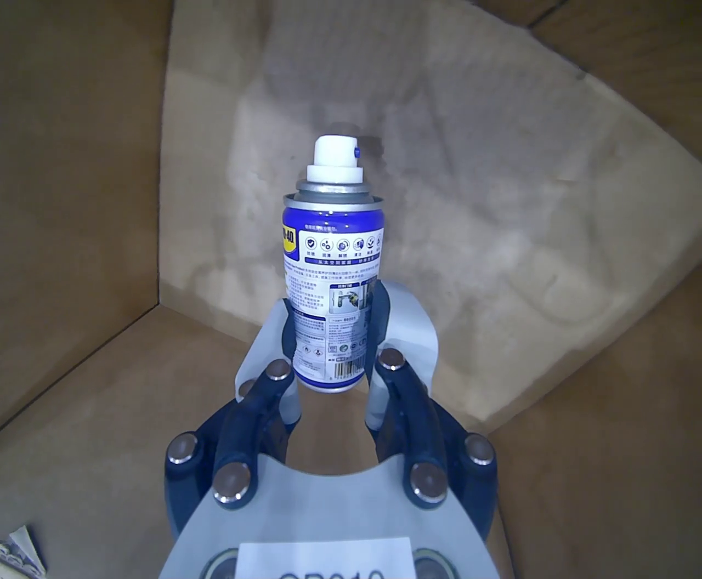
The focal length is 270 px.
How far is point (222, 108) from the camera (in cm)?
12.7
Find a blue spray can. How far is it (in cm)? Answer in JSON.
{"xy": [332, 247], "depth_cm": 9.6}
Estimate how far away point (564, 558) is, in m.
0.116
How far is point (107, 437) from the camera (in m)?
0.120
